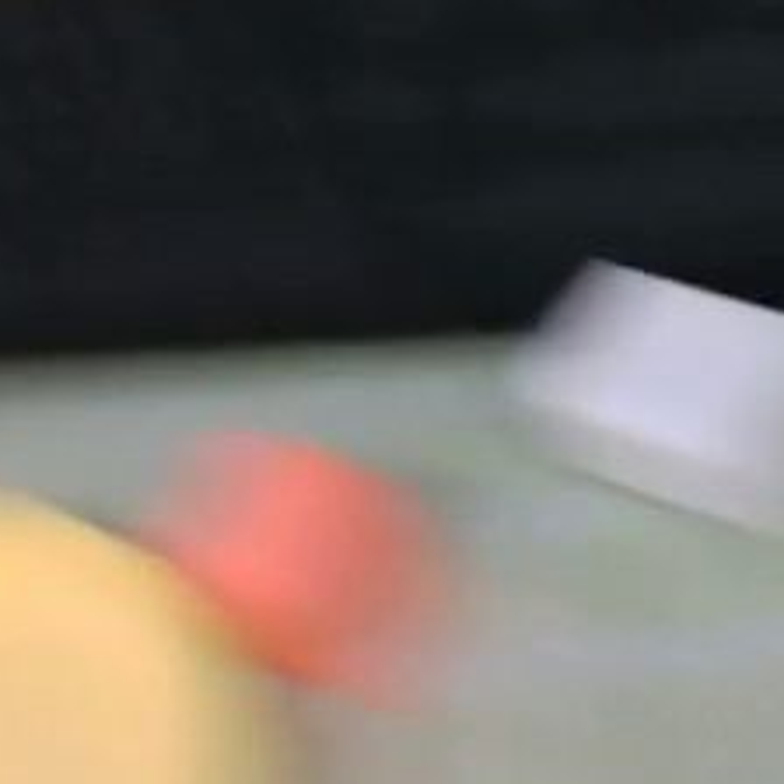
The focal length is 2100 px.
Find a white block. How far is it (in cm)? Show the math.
Position in the image: (670, 390)
Edge pixels: (642, 491), (700, 292)
Size in pixels = sqrt((700 - 642)**2 + (491 - 292)**2) = 207 px
Real size ~ 5.0 cm
Distance = focal length * real size / size in pixels = 2100 * 5.0 / 207 = 50.7 cm
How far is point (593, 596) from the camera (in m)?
0.48
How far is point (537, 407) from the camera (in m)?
0.52
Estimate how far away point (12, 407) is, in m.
0.55
